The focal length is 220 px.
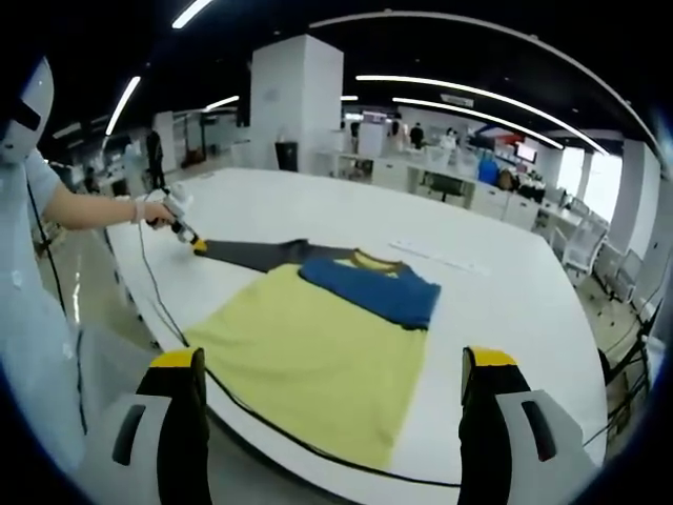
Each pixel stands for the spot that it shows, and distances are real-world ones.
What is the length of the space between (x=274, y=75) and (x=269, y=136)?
95.7cm

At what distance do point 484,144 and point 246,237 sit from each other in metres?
6.102

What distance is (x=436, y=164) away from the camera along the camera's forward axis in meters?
2.092

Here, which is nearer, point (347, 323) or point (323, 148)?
point (347, 323)

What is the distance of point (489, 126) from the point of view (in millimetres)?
4540

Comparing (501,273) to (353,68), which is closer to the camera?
(501,273)

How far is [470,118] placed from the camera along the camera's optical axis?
470.9 centimetres

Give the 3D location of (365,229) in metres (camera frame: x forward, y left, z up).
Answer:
(0.703, -0.103, 0.073)

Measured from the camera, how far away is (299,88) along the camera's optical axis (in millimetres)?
2293

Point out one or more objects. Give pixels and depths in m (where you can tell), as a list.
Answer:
- black cable [263, 422]
- person [33, 316]
- black sheet [257, 253]: 0.557 m

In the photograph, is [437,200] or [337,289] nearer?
[337,289]

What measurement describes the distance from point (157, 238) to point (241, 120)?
10.727 feet

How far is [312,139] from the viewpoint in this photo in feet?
9.106

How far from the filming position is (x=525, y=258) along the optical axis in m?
0.592

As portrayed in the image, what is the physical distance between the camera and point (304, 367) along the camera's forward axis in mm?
294

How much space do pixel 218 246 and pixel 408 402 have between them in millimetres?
587

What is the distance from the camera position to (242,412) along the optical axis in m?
0.221

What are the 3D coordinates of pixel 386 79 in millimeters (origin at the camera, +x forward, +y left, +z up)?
(3927, -1244, 4036)
